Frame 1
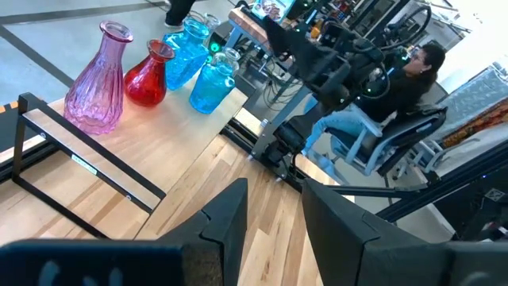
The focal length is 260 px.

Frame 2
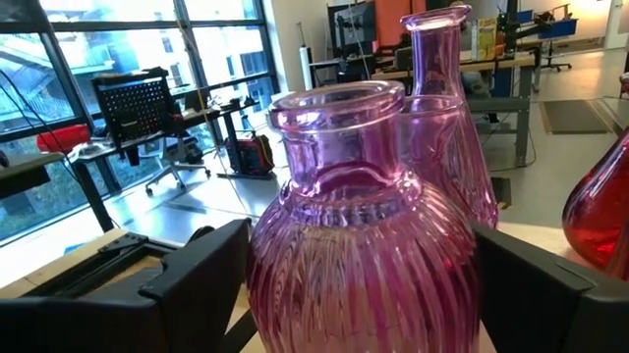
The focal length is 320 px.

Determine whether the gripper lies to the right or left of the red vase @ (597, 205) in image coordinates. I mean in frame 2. Left
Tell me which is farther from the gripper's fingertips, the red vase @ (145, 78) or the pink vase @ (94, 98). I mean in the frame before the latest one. The red vase
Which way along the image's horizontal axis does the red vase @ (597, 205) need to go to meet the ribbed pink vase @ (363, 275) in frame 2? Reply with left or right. Left
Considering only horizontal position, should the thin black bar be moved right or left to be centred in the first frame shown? Right
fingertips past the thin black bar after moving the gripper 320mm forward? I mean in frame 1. Yes
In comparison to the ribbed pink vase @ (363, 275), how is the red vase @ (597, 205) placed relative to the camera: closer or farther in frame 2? Farther
